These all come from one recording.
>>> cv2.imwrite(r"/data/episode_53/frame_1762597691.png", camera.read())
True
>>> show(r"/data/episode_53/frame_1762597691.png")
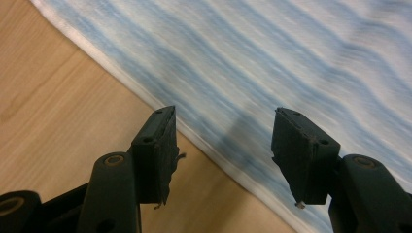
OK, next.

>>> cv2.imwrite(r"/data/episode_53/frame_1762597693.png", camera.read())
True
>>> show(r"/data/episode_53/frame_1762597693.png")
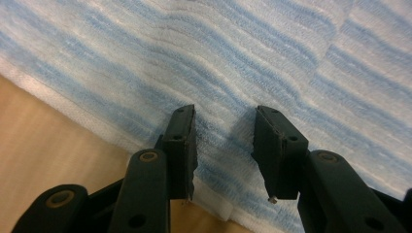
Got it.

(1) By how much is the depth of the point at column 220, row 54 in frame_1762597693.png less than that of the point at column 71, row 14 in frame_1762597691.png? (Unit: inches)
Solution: 0.9 inches
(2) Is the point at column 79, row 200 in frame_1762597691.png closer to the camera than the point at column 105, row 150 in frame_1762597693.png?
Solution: yes
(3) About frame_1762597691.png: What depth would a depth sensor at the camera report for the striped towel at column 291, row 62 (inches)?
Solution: approximately 5.3 inches
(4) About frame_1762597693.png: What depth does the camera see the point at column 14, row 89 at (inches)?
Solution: approximately 4.5 inches
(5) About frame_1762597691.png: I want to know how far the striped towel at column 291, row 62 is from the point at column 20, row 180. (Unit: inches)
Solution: approximately 7.6 inches
